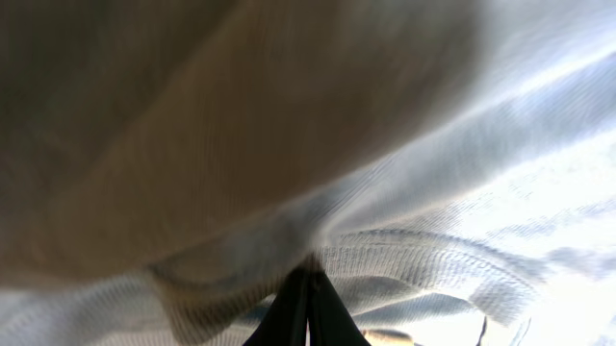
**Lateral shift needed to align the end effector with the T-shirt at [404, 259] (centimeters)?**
Around 2.9 cm right.

